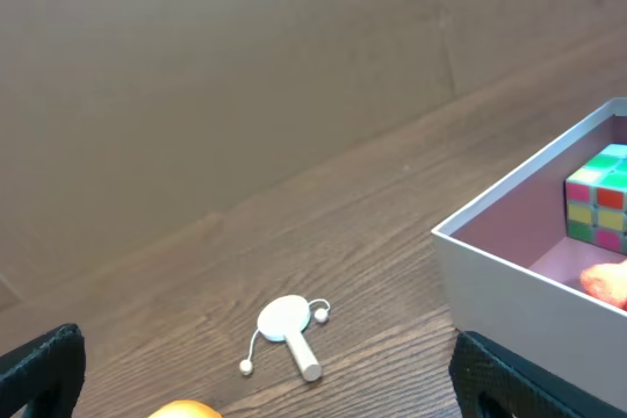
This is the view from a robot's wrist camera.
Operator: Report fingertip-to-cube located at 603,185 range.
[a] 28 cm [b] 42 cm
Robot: a
